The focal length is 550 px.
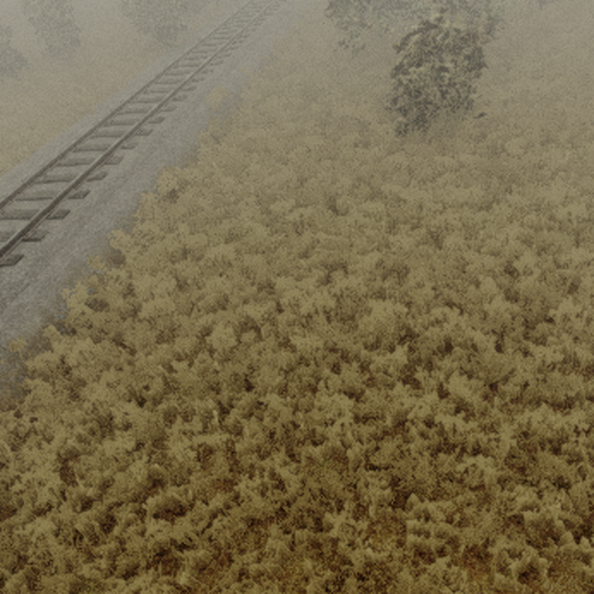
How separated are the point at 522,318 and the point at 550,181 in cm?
522

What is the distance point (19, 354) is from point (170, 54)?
20.7m

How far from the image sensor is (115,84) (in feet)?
77.7

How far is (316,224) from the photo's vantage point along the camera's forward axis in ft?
42.0

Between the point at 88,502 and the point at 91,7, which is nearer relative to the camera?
the point at 88,502

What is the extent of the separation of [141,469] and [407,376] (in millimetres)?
4405

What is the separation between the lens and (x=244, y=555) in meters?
6.72

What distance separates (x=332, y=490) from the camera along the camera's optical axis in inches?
277

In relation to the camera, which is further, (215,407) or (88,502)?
(215,407)

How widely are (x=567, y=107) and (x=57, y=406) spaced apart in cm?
1558

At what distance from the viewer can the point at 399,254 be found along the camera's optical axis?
11230 millimetres

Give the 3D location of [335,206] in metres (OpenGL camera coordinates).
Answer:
(1.03, 2.18, -14.27)

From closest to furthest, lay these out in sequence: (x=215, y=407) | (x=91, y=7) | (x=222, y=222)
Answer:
1. (x=215, y=407)
2. (x=222, y=222)
3. (x=91, y=7)

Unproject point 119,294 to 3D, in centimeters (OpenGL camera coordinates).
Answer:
(-368, -3, -1201)

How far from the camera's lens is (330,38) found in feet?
86.1

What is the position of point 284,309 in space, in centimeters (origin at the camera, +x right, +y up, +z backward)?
(-22, -32, -1109)

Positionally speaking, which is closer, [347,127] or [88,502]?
[88,502]

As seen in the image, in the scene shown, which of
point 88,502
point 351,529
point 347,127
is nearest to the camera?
point 351,529

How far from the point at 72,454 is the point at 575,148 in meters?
14.0

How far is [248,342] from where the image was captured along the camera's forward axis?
33.3ft

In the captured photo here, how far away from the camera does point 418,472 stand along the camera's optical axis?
6765 millimetres

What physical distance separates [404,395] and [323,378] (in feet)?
4.83

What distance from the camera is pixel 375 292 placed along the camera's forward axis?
36.0 feet
